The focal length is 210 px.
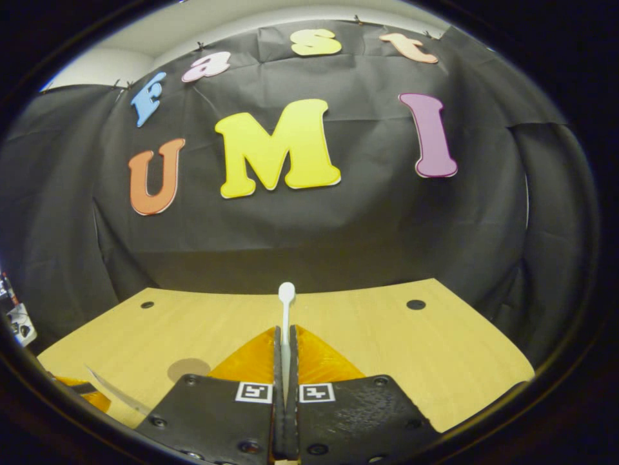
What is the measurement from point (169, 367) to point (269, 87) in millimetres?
947

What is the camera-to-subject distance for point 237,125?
55.8 cm

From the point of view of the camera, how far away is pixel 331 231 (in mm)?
563

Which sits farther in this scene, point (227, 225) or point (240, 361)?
point (227, 225)

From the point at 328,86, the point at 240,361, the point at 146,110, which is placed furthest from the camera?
the point at 146,110

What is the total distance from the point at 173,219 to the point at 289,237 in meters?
0.413

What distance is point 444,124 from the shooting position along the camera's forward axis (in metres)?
0.430

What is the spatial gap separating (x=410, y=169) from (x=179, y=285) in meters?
0.888

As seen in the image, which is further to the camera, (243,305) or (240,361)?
(243,305)

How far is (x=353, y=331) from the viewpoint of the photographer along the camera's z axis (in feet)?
1.354

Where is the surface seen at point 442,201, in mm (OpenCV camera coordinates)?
(391, -103, 509)

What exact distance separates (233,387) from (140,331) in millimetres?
595

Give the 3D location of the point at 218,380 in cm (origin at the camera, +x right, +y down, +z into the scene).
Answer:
(-3.7, 7.2, 6.0)

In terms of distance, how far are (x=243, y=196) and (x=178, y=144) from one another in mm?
379

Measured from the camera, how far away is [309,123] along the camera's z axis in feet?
1.765

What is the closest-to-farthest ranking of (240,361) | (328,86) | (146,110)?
(240,361) < (328,86) < (146,110)

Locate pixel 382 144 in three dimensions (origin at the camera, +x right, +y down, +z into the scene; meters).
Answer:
(0.207, -0.277, 0.505)

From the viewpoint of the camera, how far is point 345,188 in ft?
1.786

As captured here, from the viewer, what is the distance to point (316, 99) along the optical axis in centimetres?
52.5

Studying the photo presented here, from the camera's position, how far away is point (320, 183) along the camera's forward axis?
553mm

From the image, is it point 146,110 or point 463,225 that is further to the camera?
point 146,110

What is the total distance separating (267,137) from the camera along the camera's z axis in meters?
0.556

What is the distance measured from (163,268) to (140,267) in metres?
0.151
